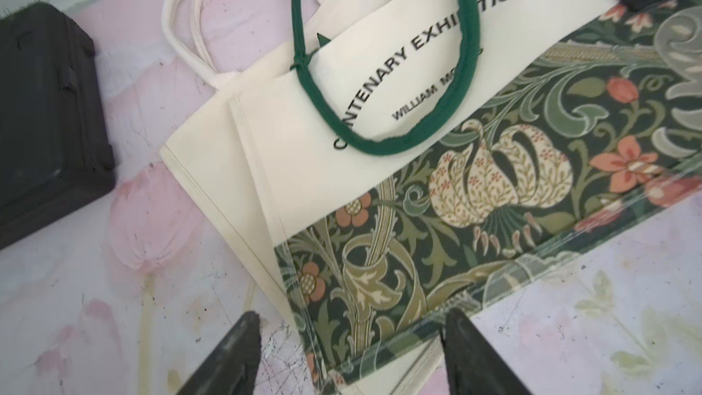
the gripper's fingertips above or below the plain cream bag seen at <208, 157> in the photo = below
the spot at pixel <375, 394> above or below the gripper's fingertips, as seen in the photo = below
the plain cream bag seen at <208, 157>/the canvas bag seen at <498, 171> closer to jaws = the canvas bag
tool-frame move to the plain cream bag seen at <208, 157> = left: 15.5 centimetres / down: 5.8 centimetres / forward: 22.7 centimetres
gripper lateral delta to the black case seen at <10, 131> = left: 32.4 centimetres
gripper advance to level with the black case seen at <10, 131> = 20.2 centimetres
